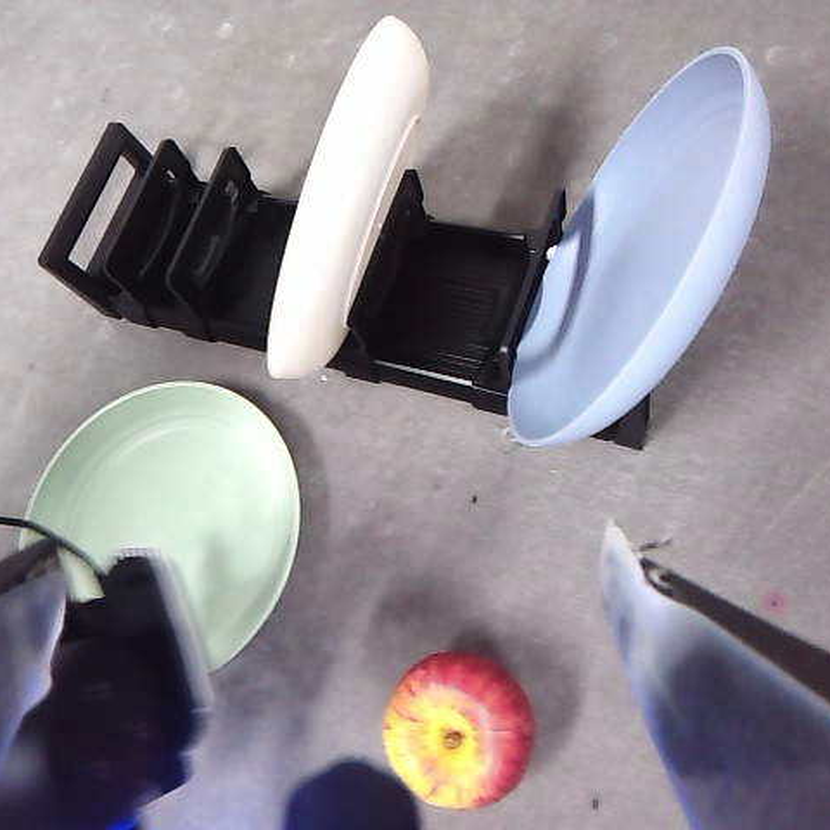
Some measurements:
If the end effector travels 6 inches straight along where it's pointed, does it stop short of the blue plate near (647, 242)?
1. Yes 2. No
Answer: 1.
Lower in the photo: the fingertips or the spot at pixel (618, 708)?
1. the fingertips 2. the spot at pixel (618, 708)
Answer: 2.
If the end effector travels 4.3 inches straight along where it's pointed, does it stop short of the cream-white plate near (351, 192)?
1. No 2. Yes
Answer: 2.
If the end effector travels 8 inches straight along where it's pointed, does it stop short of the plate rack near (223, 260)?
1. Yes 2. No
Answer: 1.
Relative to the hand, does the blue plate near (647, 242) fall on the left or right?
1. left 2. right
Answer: 2.
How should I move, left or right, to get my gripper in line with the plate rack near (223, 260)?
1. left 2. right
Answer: 1.
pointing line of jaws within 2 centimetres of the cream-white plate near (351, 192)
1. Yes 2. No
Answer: 2.
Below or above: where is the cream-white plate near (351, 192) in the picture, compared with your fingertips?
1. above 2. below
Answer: 1.
